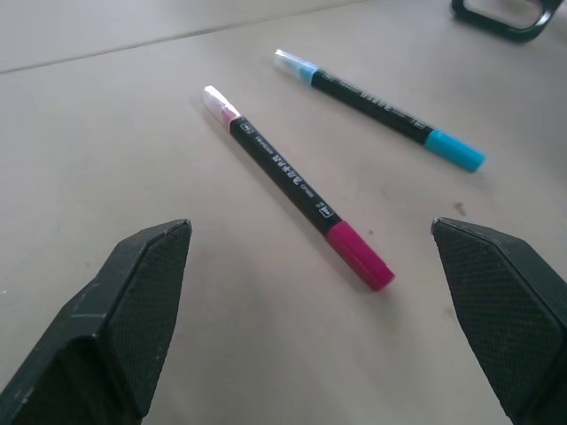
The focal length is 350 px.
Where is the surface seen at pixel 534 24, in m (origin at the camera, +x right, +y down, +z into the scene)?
(0.211, -0.159, 0.289)

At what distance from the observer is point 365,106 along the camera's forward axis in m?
0.206

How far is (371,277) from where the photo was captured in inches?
5.33

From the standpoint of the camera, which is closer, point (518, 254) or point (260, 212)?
point (518, 254)

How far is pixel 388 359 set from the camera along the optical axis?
4.70 inches

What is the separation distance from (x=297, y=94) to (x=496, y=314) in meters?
0.172

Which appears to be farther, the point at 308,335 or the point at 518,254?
the point at 308,335

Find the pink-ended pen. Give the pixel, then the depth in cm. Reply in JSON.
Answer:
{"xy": [297, 188], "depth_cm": 15.5}

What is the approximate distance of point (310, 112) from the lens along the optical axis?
0.202 m

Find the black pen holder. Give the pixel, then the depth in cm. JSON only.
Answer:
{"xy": [496, 16], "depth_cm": 30.6}

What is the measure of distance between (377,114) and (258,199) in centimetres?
9.5

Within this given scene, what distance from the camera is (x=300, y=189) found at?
155mm

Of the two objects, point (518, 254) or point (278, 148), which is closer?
point (518, 254)

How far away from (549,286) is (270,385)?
0.265ft

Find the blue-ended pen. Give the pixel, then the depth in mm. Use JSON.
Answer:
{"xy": [381, 110], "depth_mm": 203}

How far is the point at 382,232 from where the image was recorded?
6.07 inches

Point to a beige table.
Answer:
(107,150)

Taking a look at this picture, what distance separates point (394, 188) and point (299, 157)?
5.0 cm

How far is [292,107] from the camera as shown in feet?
0.665

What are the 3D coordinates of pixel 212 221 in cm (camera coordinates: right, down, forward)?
(-3.0, 0.4, 14.7)

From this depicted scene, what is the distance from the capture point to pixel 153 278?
2.89 inches
